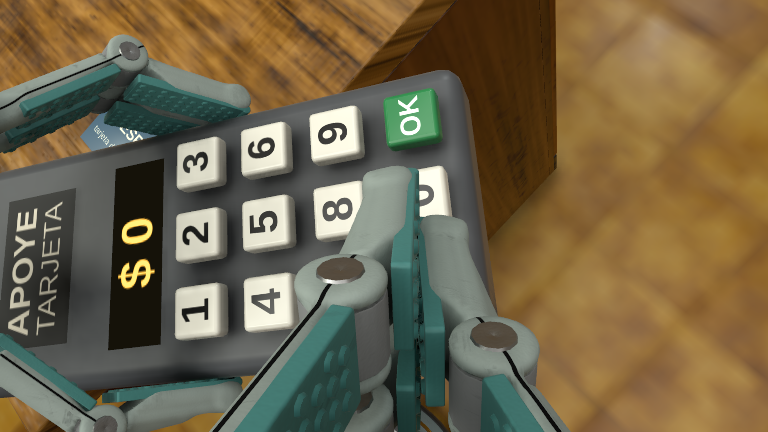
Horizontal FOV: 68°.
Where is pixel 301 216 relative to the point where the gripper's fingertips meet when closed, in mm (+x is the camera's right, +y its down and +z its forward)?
(-40, -14, 90)

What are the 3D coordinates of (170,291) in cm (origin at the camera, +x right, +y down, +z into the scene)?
(-8.8, 3.1, 23.3)

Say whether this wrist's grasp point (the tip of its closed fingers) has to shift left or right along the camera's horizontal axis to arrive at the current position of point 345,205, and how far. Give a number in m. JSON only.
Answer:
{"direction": "left", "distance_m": 0.022}

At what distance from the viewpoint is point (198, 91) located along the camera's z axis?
0.233m

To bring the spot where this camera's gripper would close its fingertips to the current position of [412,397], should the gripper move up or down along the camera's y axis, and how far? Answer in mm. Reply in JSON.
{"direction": "down", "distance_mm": 19}

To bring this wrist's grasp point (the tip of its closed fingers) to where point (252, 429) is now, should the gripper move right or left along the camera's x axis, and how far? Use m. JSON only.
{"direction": "left", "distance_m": 0.022}

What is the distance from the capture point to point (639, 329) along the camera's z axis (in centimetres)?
116.8

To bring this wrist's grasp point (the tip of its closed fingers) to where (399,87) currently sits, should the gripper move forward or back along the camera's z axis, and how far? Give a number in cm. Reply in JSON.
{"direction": "forward", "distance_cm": 9.0}

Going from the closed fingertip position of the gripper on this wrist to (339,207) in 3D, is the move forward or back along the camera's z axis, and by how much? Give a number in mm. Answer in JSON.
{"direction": "forward", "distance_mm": 73}

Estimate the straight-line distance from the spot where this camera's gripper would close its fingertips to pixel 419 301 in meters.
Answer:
0.023

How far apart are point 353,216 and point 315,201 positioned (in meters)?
0.017

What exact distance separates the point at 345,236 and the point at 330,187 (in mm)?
19

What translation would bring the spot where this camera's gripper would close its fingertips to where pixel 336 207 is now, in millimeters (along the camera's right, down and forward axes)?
(-25, -18, 74)

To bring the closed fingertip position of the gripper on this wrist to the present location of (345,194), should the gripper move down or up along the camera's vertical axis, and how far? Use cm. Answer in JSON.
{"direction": "up", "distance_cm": 2.2}

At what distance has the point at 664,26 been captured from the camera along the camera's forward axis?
4.154 ft

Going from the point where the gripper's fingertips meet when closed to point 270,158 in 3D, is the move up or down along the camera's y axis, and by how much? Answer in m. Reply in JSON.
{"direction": "up", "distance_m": 0.037}

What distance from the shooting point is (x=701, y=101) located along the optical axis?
1.215m

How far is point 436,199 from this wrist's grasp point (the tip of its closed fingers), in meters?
0.066

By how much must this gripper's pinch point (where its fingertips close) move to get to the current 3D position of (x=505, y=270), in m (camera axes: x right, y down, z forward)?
(0.264, 0.107, 1.137)

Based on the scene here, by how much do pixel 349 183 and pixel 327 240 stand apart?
2.2 cm
